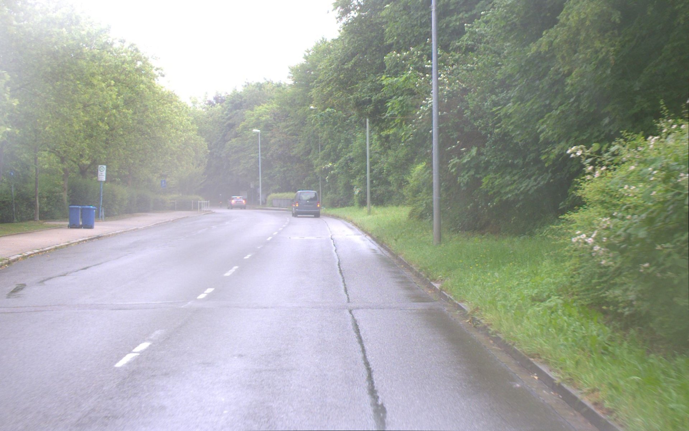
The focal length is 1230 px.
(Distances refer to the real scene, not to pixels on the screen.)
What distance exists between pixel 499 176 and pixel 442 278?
809cm

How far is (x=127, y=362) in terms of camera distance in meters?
10.9

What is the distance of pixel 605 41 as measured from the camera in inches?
828

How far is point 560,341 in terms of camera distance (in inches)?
422

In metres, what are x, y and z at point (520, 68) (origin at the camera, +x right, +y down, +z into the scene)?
(3.43, -2.72, 23.65)

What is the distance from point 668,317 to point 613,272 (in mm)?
2166

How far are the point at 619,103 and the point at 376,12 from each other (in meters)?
17.2

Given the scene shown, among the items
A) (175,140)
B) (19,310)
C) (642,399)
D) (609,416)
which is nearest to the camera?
(642,399)

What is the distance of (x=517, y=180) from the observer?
2671 cm

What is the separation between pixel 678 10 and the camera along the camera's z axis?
21179 millimetres

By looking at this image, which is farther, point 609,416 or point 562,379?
point 562,379

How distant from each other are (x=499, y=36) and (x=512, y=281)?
13617 mm

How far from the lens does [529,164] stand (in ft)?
89.4

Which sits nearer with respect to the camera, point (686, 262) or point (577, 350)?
point (686, 262)

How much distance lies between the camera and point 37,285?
21.0m

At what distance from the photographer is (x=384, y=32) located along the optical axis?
3739 cm

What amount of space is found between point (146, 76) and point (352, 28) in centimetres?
3416

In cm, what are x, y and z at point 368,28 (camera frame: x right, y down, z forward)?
(82, -561, 3804)

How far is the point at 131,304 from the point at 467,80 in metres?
14.1

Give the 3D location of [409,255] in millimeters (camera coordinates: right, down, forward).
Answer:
(1572, 1024, 28498)

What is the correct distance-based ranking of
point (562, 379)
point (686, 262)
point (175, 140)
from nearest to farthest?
point (686, 262) → point (562, 379) → point (175, 140)

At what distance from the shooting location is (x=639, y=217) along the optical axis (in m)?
9.56

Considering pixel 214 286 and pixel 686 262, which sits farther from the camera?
pixel 214 286
